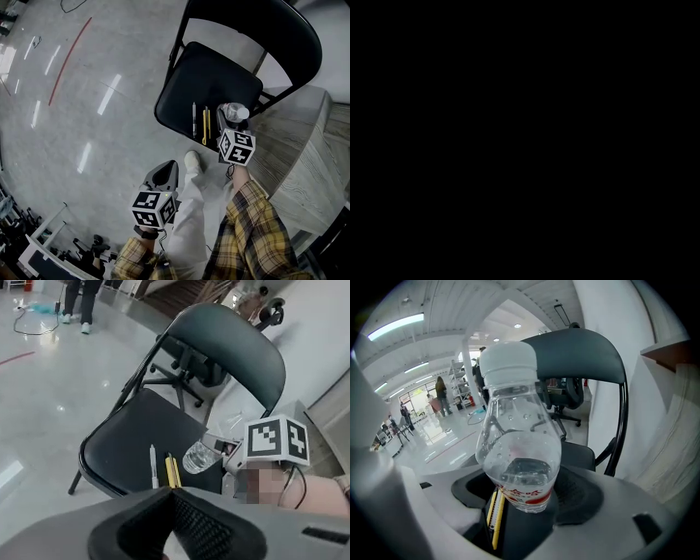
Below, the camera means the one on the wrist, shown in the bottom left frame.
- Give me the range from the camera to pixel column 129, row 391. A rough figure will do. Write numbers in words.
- four hundred thirty-five millimetres
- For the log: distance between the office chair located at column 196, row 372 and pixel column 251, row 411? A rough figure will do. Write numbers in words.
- four hundred seventy-seven millimetres
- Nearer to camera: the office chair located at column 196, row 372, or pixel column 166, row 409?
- pixel column 166, row 409
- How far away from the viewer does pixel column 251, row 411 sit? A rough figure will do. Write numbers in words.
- seven hundred forty-two millimetres
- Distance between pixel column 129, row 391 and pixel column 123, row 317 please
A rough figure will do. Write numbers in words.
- one thousand seven hundred thirty-eight millimetres
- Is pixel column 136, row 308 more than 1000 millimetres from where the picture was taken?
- yes
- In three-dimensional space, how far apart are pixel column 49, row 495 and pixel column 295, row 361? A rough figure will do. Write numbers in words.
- one thousand three hundred one millimetres
